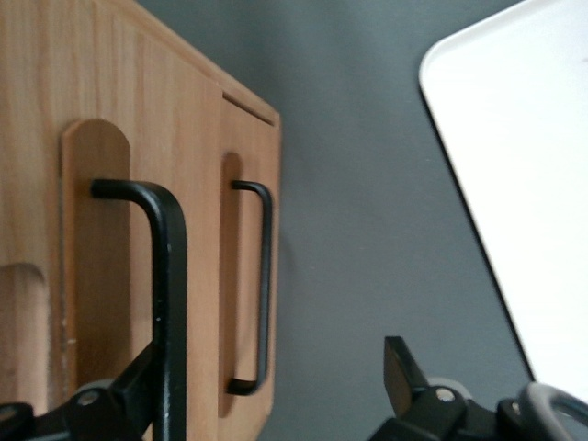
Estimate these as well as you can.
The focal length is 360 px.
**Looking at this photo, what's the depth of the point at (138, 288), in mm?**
161 mm

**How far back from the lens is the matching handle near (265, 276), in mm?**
271 mm

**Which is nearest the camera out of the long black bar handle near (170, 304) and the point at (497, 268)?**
The long black bar handle near (170, 304)

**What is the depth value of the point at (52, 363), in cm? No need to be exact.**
12 cm

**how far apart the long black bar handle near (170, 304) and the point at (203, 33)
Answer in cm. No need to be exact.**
37 cm

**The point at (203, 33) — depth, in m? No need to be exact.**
0.40 m

